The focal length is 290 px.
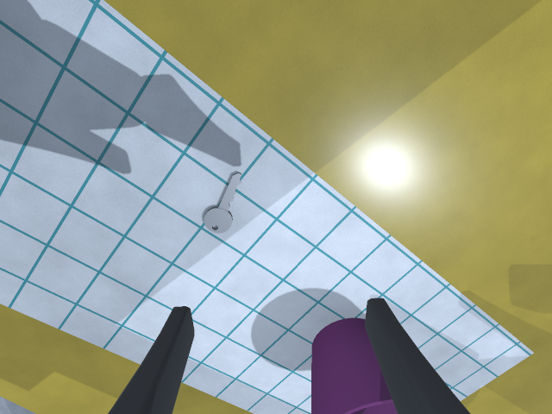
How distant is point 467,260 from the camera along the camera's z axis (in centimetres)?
22.6

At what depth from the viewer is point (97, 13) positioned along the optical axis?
0.146 metres

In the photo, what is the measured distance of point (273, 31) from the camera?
0.155m

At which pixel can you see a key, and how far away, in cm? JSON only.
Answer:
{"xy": [222, 210], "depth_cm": 19.1}

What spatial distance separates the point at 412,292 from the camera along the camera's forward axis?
23.5 cm

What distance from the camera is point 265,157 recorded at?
18.2 centimetres

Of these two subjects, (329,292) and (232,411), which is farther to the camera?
(232,411)

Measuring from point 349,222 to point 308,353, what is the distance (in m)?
0.131

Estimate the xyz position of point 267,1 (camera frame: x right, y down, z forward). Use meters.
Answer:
(-0.004, -0.105, 0.149)

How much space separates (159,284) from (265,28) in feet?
0.600

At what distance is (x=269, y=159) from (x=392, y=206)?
92 millimetres

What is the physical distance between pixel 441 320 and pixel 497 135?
0.514ft

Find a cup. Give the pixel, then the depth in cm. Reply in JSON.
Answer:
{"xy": [347, 372], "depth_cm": 19.3}

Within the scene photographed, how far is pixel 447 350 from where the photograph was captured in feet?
0.874

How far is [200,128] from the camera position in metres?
0.172

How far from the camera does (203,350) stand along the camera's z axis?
0.247 metres

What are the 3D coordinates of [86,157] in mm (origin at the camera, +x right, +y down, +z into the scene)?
(-114, -30, 175)

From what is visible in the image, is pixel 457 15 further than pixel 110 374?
No

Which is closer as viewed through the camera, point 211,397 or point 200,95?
point 200,95
